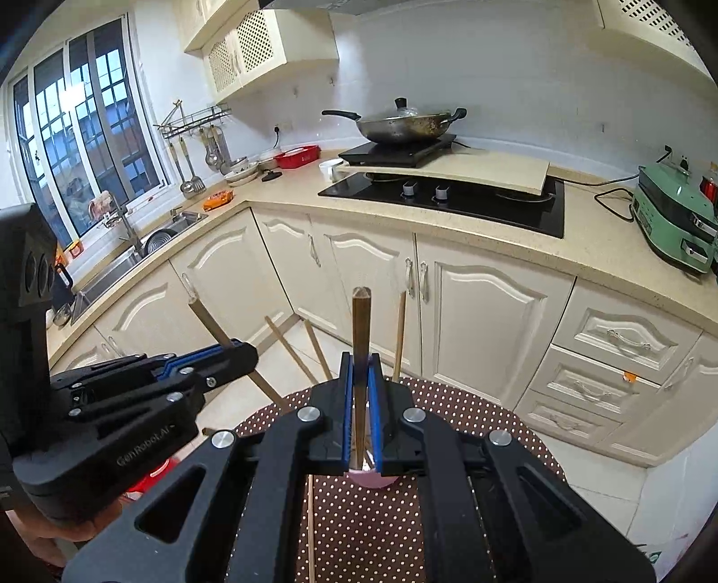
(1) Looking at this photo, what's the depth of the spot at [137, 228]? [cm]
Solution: 112.6
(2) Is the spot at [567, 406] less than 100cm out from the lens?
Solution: Yes.
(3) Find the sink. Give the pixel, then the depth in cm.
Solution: [131, 254], 103.6cm
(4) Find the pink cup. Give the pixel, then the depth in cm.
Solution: [370, 477], 24.4cm
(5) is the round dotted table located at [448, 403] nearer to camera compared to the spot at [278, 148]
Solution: Yes.
